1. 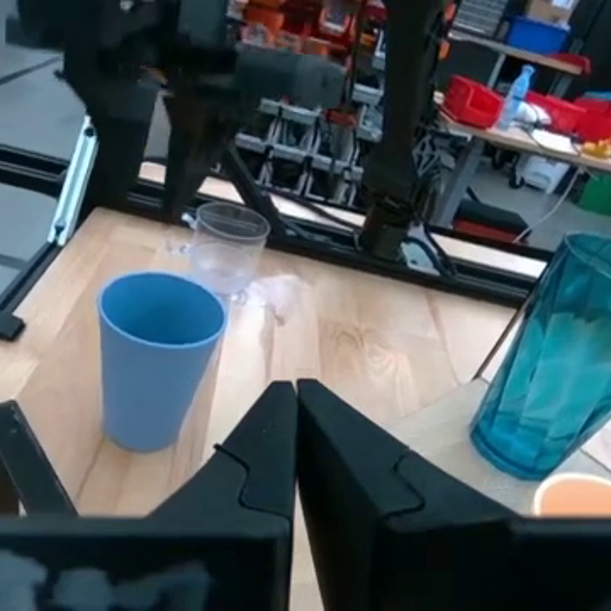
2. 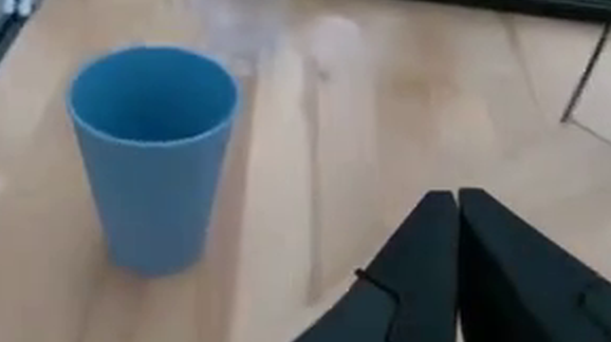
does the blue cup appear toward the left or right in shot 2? left
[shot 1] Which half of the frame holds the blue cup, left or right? left
